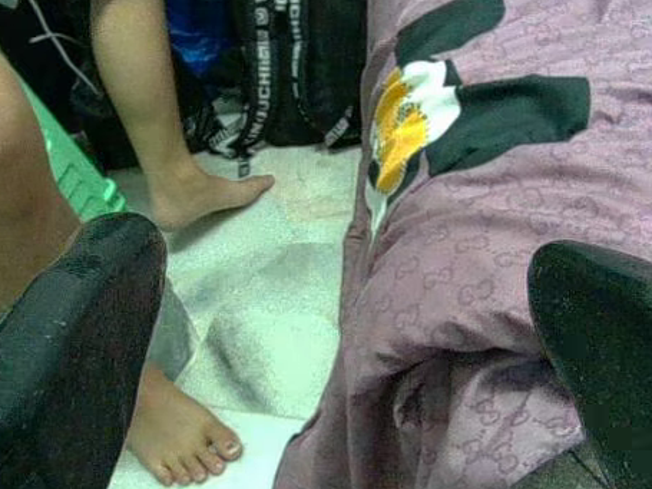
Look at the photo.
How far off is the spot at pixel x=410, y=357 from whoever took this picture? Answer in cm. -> Looks like 26.1 centimetres.
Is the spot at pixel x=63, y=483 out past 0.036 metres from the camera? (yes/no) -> yes
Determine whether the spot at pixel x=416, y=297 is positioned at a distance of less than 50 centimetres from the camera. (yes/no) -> yes
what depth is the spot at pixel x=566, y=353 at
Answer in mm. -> Maybe 92 millimetres.
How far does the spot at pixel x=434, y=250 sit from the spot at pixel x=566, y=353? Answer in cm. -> That's roughly 18.8 centimetres.
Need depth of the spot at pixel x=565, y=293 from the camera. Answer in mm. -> Close to 92 millimetres.
